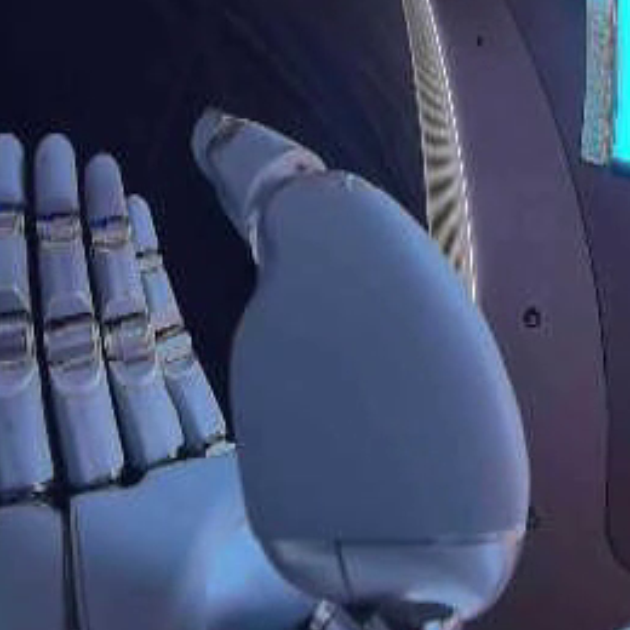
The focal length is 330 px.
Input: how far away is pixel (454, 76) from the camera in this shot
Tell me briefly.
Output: Looks like 1.78 m.
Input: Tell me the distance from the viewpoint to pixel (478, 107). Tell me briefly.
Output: I'd estimate 1.67 m.
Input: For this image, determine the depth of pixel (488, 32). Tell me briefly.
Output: It's roughly 1.65 m from the lens.
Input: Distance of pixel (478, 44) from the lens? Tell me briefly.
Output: Around 1.68 m.
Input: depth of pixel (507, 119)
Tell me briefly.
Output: Around 1.56 m.
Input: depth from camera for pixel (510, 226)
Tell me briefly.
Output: The camera is 1.52 m from pixel (510, 226).
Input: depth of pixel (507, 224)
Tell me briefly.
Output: About 1.53 m from the camera.
